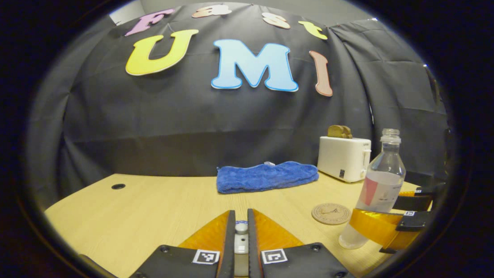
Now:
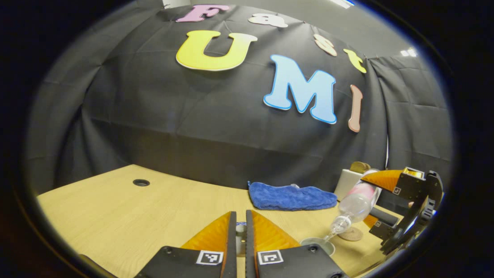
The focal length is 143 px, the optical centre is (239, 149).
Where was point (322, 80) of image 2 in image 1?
[274, 51]
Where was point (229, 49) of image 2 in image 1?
[171, 47]
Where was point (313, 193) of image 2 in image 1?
[290, 168]
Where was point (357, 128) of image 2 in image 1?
[329, 92]
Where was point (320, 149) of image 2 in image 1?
[287, 120]
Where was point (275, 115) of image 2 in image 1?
[227, 95]
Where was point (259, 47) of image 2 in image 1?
[202, 38]
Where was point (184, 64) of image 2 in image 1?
[133, 73]
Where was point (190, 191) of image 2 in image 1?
[159, 186]
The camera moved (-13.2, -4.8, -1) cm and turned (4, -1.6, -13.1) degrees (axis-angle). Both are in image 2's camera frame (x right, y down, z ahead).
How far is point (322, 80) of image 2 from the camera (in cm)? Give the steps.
Same point in image 1: (274, 51)
Lens distortion: too large to triangulate
Depth by eye ≈ 57.6 cm
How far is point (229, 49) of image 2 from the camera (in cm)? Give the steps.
Same point in image 1: (171, 47)
Lens distortion: too large to triangulate
Depth by eye ≈ 49.9 cm
